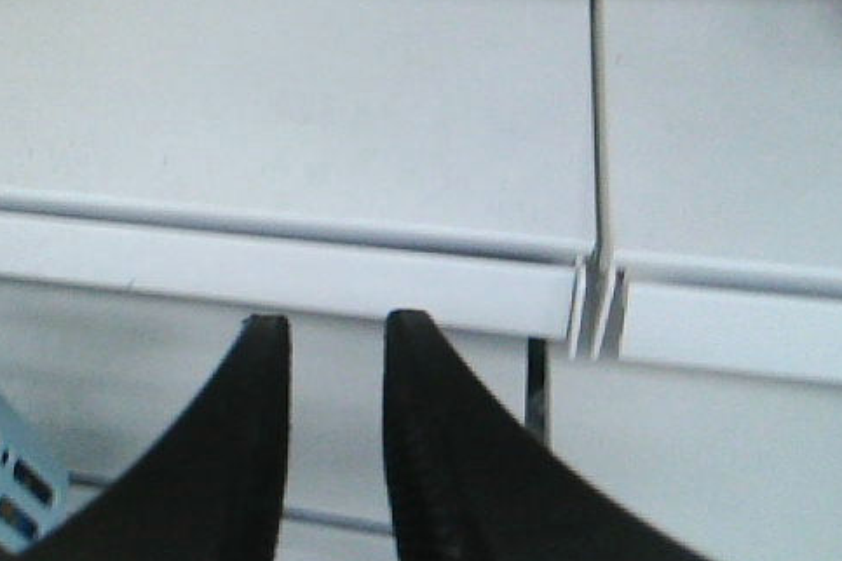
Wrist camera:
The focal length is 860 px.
Ignoring left-right and up-down, how far ahead of the fingers along the approach axis is the light blue basket (centimeters)? Answer: 19.0
I'd like to know the vertical offset, gripper frame, from my fingers' line to the light blue basket. Give it in centimeters. Positive means up. Answer: -19.2
Left or right: which way must the jaws travel to line up with the light blue basket? Answer: left
